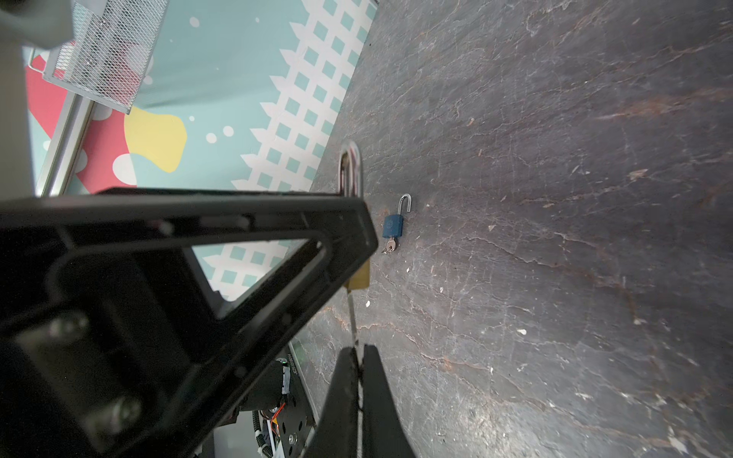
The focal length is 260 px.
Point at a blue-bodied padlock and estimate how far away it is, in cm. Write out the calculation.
Location: (393, 221)
Edge pixels: (383, 252), (405, 193)
Size in the image = sqrt((405 - 383)^2 + (252 - 193)^2) = 63 px
Physical size: about 7.3 cm
Distance from the camera = focal length * physical size / size in the image = 260 * 7.3 / 63 = 30.1 cm
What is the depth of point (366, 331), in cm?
30.2
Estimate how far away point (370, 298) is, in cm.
31.3
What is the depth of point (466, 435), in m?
0.185
